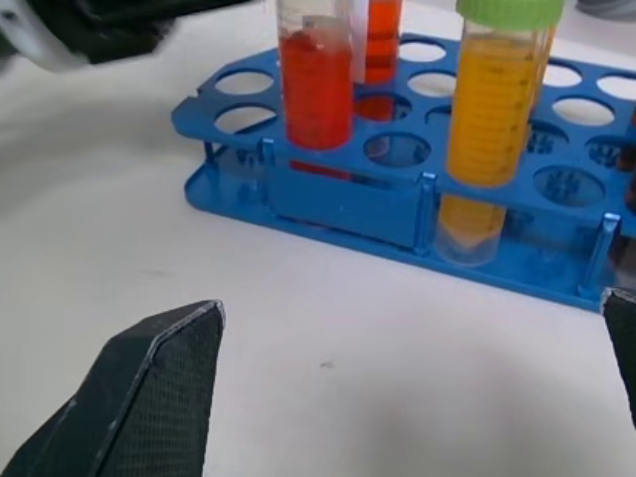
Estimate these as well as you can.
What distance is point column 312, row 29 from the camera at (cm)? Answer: Its depth is about 22.9 centimetres.
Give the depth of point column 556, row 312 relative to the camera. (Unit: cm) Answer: Depth: 24.1 centimetres.
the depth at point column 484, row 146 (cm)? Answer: The camera is 23.2 centimetres from point column 484, row 146.
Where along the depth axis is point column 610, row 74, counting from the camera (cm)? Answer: 31.3 centimetres or so.
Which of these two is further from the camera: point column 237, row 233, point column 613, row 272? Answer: Point column 237, row 233, by depth.
